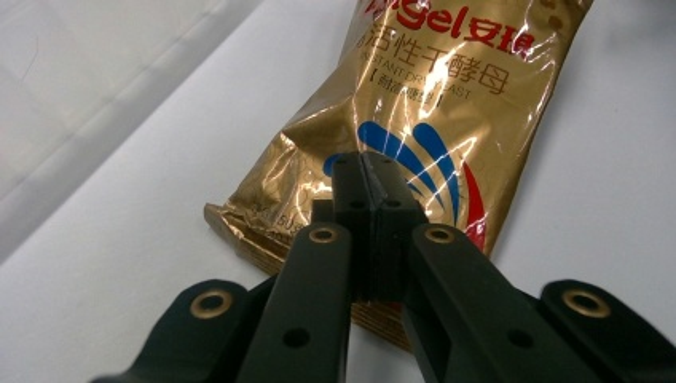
<question>Guess how far point <158, 235> is from the lens. Give it in m.</question>
<answer>0.128 m.</answer>
<question>Please tell me the depth of the packet at pixel <431, 88> as seen from the camera. Give it in m.</question>
<answer>0.115 m.</answer>
<question>How far is it from point <254, 257> over to the packet at pixel <431, 88>, in m?</question>
<answer>0.081 m.</answer>
<question>In this picture, how far from the camera is point <616, 37>, in m?</question>
<answer>0.180 m.</answer>
<question>please estimate depth for point <110, 345>
Give it in m.</question>
<answer>0.108 m.</answer>
<question>Check whether the distance from the camera to point <341, 233> is below 0.2 m.</question>
<answer>Yes.</answer>
<question>Camera distance of point <254, 257>, in m?</question>
<answer>0.112 m.</answer>
